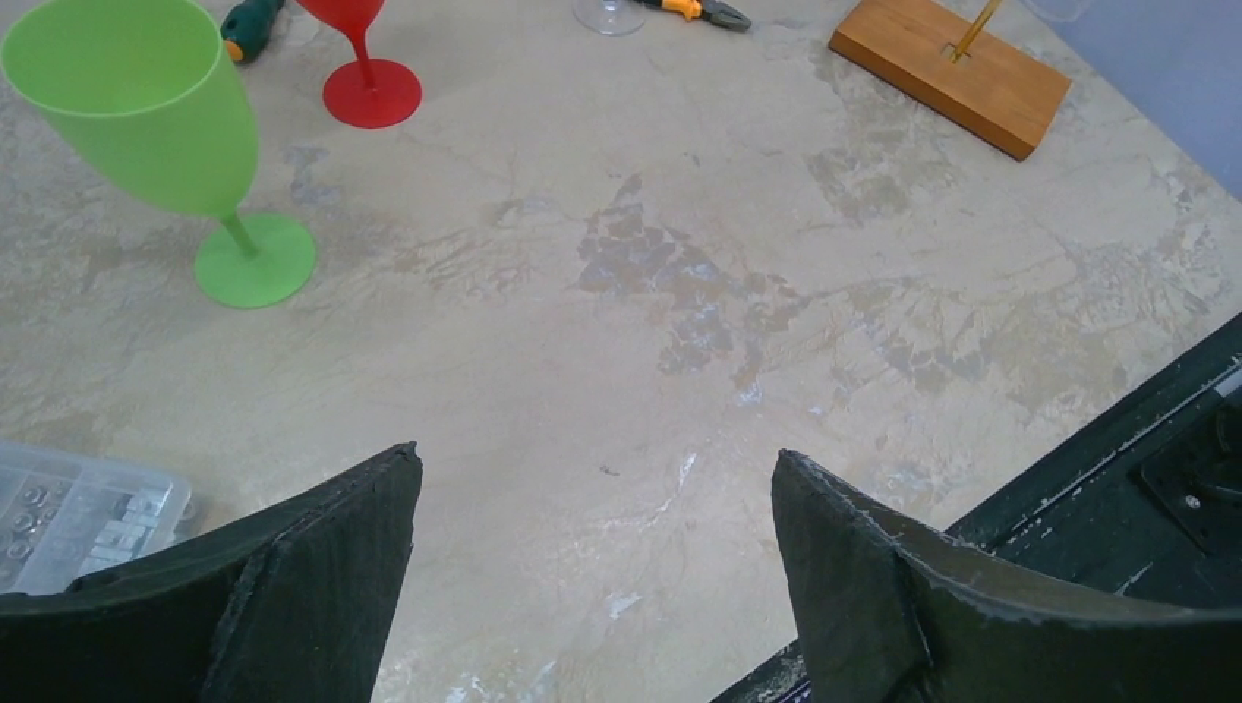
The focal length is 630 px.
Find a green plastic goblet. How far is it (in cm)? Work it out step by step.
Pixel: (117, 65)
Edges: (123, 188), (239, 79)
Apparent size = sqrt((239 - 123)**2 + (188 - 79)**2) = 159 px
Physical size ~ 7.5 cm
Depth = focal length * physical size / apparent size = 630 * 7.5 / 159 = 29.7 cm
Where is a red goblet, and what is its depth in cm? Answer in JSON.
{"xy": [372, 88], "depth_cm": 49.4}
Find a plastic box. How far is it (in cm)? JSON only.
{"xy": [93, 511], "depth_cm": 31.1}
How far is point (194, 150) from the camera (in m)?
0.29
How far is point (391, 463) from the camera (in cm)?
12.8
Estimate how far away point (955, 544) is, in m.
0.09
